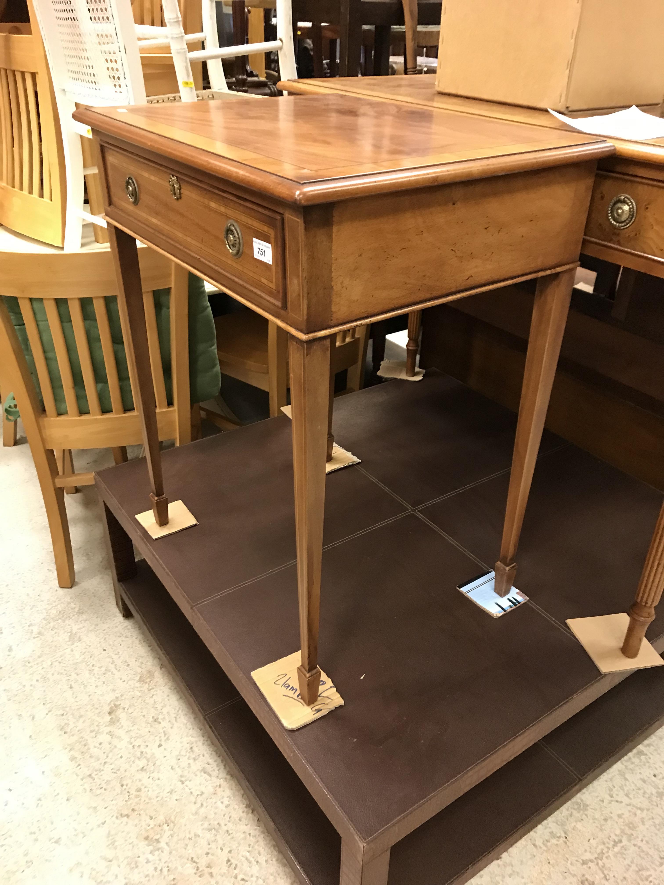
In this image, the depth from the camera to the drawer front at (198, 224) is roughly 1.3 m.
